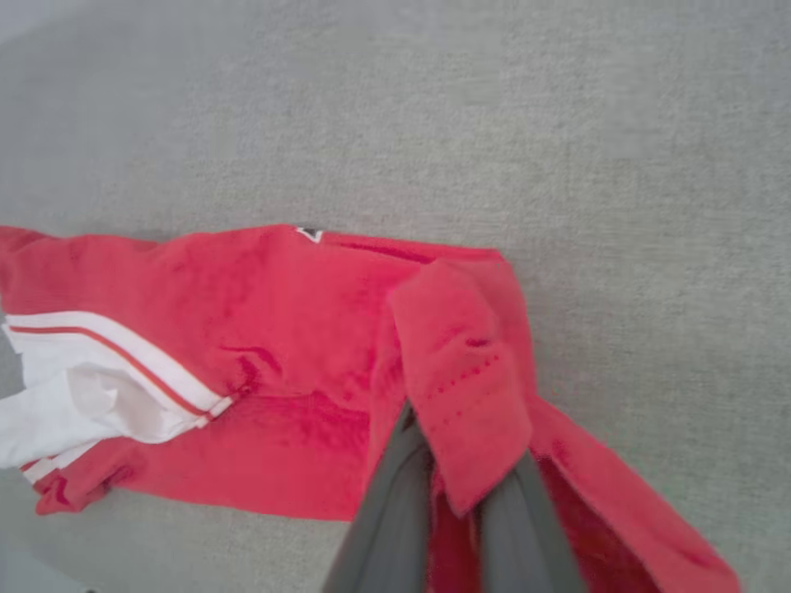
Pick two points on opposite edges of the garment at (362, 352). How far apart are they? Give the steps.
Real span ≈ 13.1 cm
Opposite edges: (343, 519), (376, 239)
Apparent span = sqrt((376 - 343)^2 + (519 - 239)^2) = 282 px
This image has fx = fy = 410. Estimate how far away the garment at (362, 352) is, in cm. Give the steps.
Distance = focal length * real span / apparent span = 410 * 13.1 / 282 = 19.0 cm
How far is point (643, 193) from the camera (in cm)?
17.5
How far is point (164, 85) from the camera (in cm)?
28.0
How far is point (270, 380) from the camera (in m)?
0.190
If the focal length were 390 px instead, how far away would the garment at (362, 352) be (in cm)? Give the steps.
Distance = focal length * real span / apparent span = 390 * 13.1 / 282 = 18.1 cm
